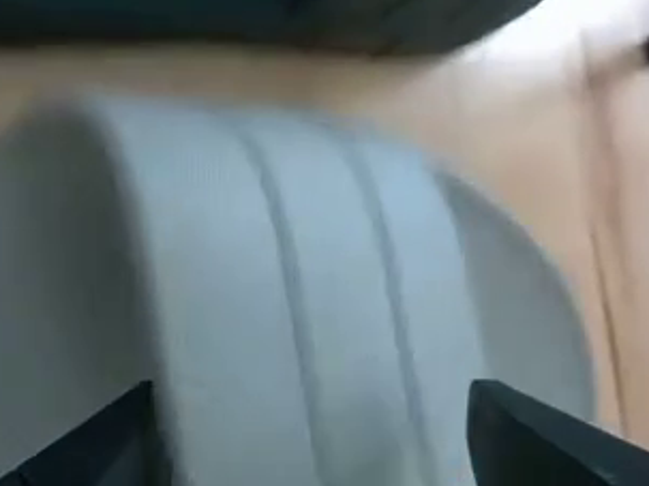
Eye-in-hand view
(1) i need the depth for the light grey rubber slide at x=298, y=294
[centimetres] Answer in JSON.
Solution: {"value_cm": 11.3}
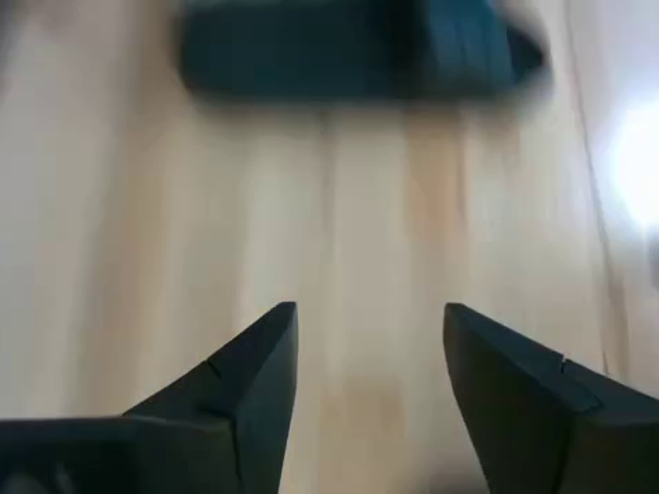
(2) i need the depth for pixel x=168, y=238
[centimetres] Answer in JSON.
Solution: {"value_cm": 23.1}
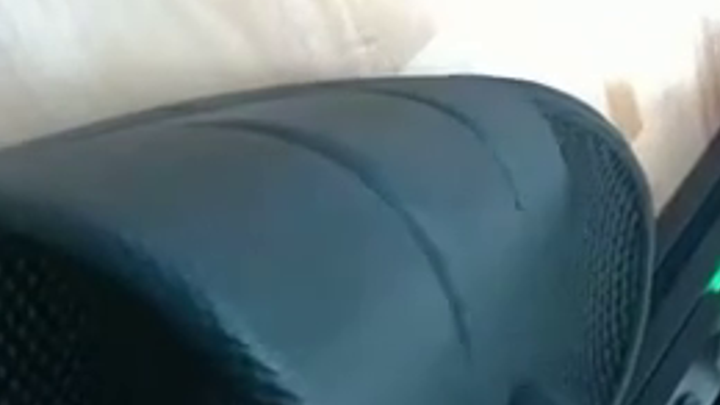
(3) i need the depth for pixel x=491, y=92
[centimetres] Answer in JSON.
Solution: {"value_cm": 13.6}
